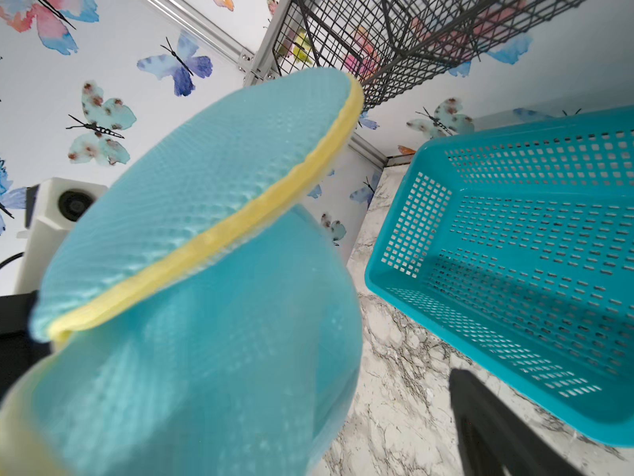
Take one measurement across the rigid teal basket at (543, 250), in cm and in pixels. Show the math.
Actual span ≈ 27.6 cm
Edges: (538, 122), (538, 404)
Span in the image = 404 - 122 = 282 px
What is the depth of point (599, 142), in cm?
27.8
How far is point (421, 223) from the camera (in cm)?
48.4
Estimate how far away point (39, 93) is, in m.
0.48
